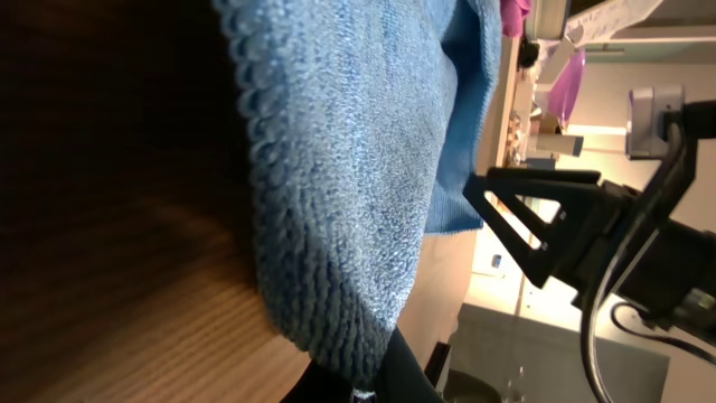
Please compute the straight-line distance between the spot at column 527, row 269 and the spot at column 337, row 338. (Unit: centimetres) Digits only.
17.9
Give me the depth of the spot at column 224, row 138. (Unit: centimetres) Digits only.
10.3
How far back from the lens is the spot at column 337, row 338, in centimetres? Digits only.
7.5
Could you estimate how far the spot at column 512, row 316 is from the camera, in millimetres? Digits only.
3405
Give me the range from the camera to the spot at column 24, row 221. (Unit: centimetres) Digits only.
6.4
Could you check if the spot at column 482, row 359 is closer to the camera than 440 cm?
yep
